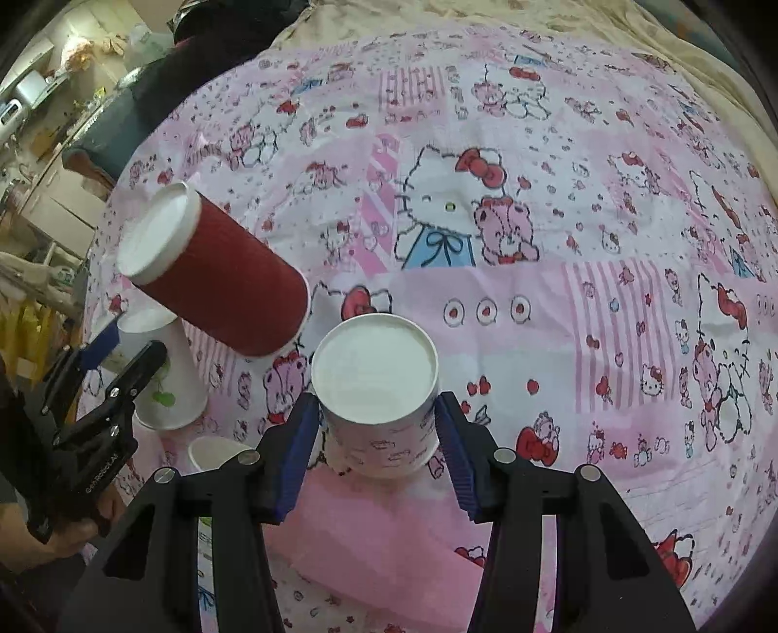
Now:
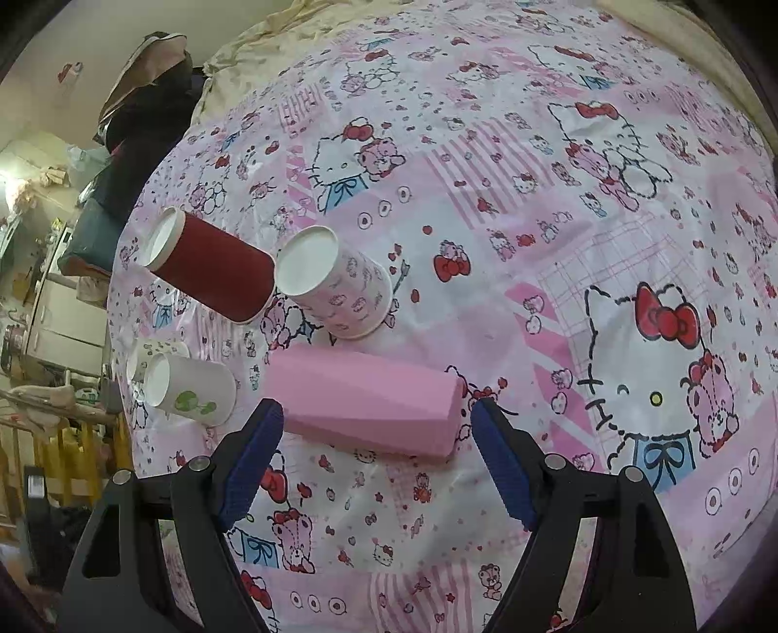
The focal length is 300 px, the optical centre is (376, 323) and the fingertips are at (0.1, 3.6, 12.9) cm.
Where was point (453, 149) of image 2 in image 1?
[600, 282]
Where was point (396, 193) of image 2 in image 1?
[511, 300]
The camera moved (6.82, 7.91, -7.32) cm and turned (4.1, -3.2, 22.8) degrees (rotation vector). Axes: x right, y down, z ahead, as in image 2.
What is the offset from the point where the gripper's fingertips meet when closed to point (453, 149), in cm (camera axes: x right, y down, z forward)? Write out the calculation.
Same point in image 1: (600, 282)
Lens distortion: too large to triangulate
Depth ≈ 22.5 cm
Right of the camera ≈ 6.8 cm
Down from the camera ≈ -15.2 cm
Offset = (right, down, depth) − fingertips = (6.8, -15.2, 22.5) − (0.1, 3.6, 12.9) = (6.7, -18.8, 9.6) cm
Would closing now pinch that exact spot? no
